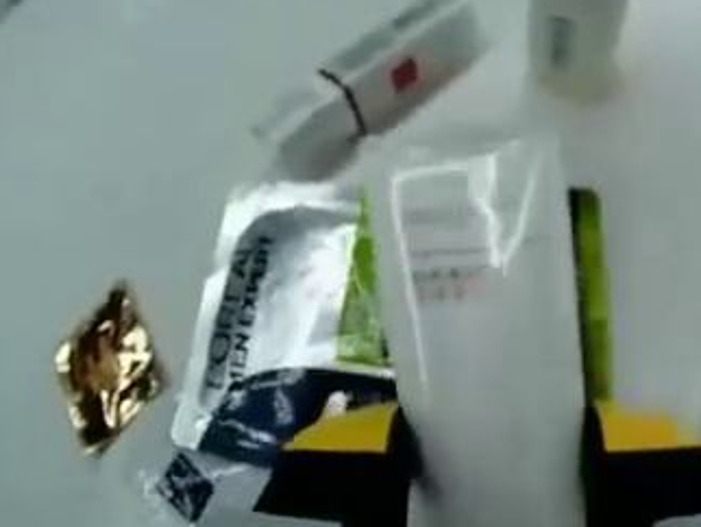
1. For this image, is the camera closer to the spot at 419,114 or not, when compared with the white tube at 484,351?
No
2. What distance separates the spot at 558,336 from the camera? Don't use digits.
Ten centimetres
3. What's the camera's distance to the spot at 197,299? Don't use digits.
Twenty centimetres
4. which one closer to camera, the spot at 146,253 or the spot at 577,449?
The spot at 577,449
